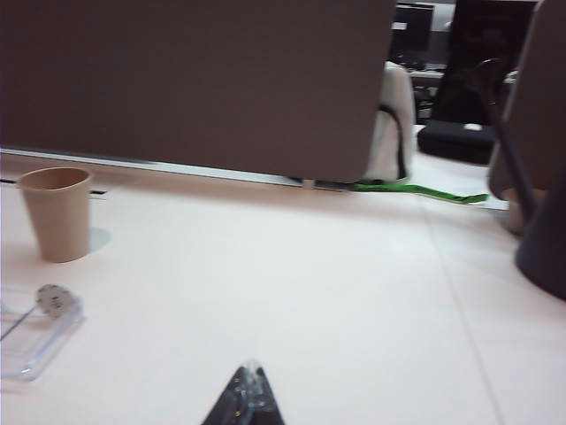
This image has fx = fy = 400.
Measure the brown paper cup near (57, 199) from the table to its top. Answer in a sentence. It's 9 cm tall.
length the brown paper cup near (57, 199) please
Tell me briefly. Estimated 11 cm.
